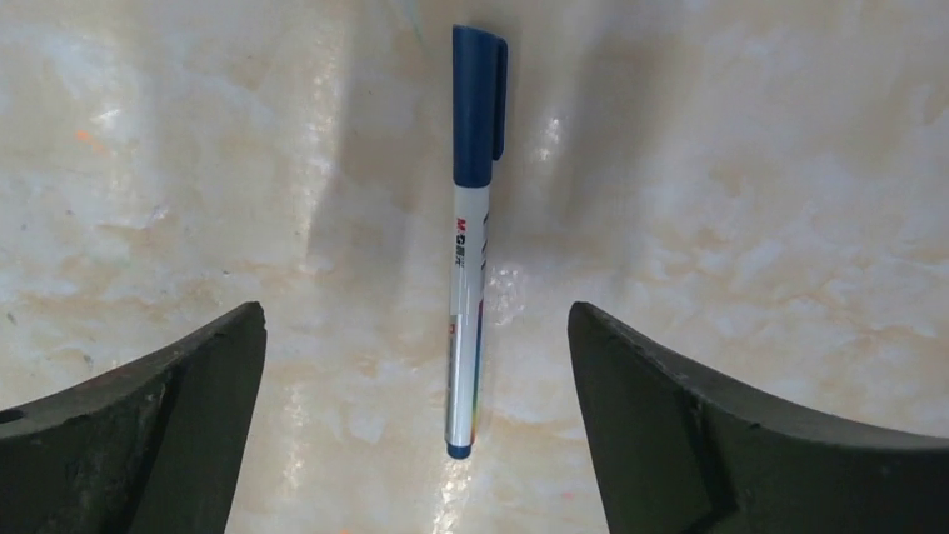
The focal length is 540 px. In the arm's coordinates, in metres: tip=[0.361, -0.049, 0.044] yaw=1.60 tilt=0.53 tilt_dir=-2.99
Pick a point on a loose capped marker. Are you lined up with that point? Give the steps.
Loose capped marker: at (471, 249)
Going straight down, the gripper lands at: (425, 275)
Gap right in the picture ≈ 0.015 m
Gap up in the picture ≈ 0.013 m
Picture right, in the arm's axes = (cos(yaw), sin(yaw)) = (cos(1.60), sin(1.60)) = (-0.029, 1.000)
Picture up, in the arm's axes = (-sin(yaw), cos(yaw)) = (-1.000, -0.029)
Move = gap right × picture right + gap up × picture up = 0.015 × (-0.029, 1.000) + 0.013 × (-1.000, -0.029) = (-0.013, 0.015) m
New position = tip + move = (0.361, -0.049) + (-0.013, 0.015) = (0.348, -0.034) m
Distance to move = √((-0.013)² + 0.015²) = 0.01985 m
Lined up (within 0.02 m)? 0.01985 < 0.02, so yes
